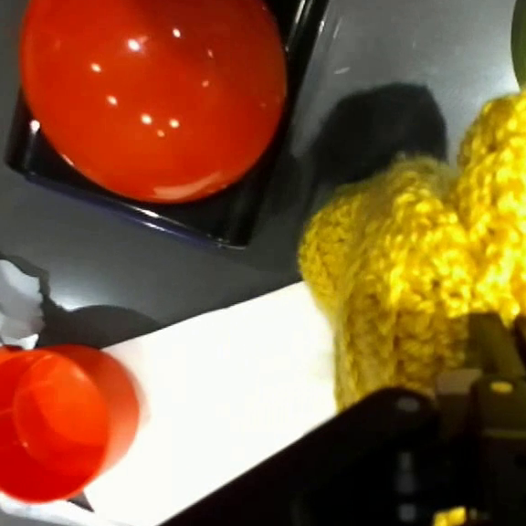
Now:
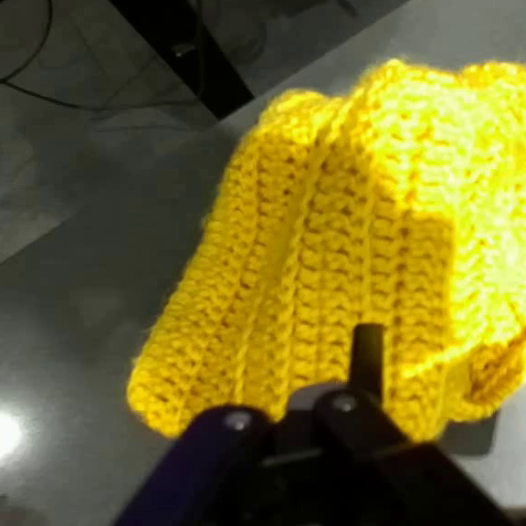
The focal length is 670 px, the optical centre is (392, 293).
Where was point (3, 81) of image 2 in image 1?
out of view
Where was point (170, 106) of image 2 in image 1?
out of view
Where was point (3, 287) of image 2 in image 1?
out of view
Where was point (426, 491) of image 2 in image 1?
on the gripper
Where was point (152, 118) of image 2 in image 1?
out of view
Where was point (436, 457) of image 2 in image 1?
on the gripper
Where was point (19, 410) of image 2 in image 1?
out of view
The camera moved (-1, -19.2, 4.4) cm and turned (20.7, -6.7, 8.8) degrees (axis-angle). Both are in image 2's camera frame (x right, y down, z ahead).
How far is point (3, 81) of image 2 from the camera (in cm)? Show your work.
Same point in image 1: out of view, so can't triangulate
Depth by eye ≈ 129.5 cm
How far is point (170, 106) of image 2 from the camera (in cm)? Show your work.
Same point in image 1: out of view, so can't triangulate
Depth by eye ≈ 126.6 cm
